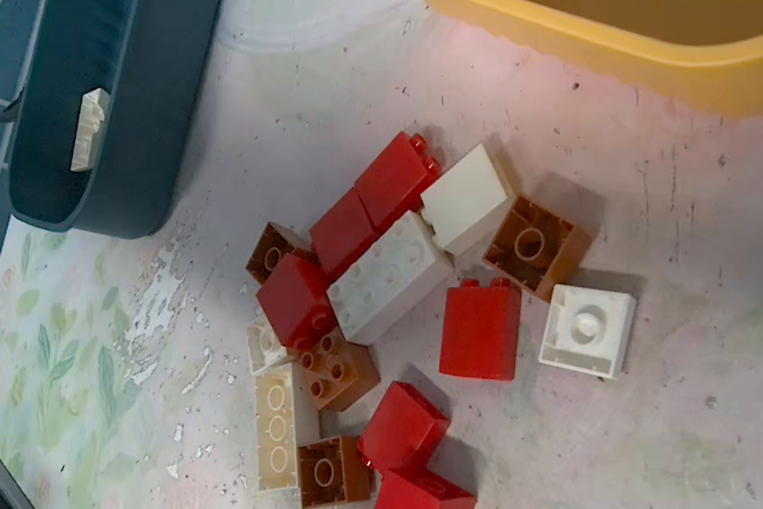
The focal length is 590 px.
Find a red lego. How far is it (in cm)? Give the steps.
Position in the image: (481, 309)
Edges: (444, 324), (518, 331)
Span in the image = √((518 - 444)² + (331 - 324)²) = 74 px
Real span ≈ 3.4 cm
Depth = focal length × real span / span in the image = 590 × 3.4 / 74 = 27.1 cm
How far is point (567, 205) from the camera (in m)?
0.27
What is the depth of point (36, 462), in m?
0.54
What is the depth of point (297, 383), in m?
0.33
